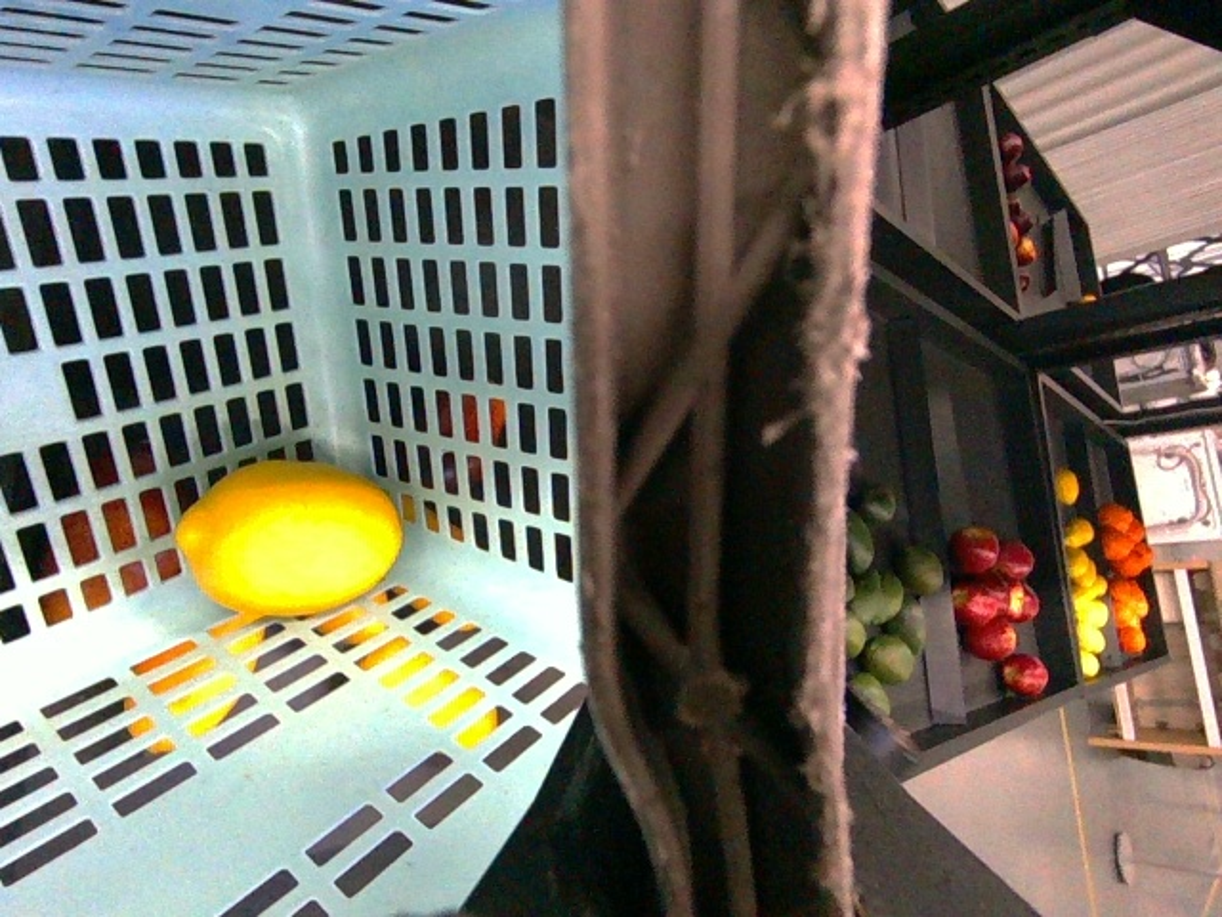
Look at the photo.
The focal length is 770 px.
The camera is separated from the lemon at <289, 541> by 28.3 cm.
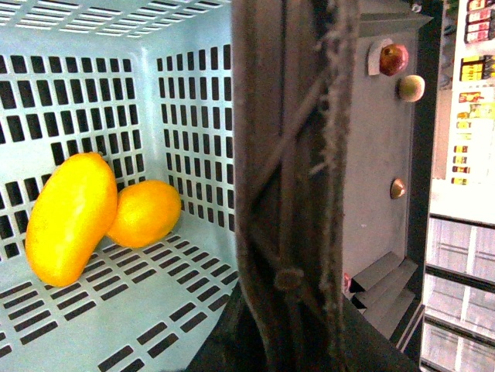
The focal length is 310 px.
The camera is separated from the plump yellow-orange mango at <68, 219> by 26.5 cm.
